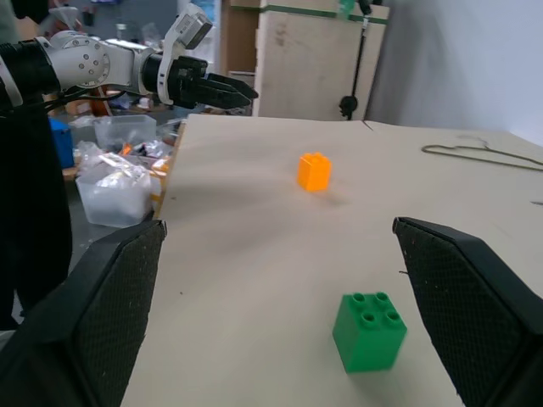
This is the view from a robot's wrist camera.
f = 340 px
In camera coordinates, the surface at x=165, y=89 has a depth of 15.5 inches.
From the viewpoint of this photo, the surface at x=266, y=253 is 12.5 inches away.
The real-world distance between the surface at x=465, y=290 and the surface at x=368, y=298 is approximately 6.4 inches.
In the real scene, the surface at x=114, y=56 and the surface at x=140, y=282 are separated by 14.7 inches, point to point.
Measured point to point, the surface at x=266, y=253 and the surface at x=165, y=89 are 9.1 inches apart.
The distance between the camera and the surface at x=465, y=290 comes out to 2.7 inches.
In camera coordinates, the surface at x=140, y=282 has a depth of 3.2 inches.
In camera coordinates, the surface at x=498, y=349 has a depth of 2.4 inches.
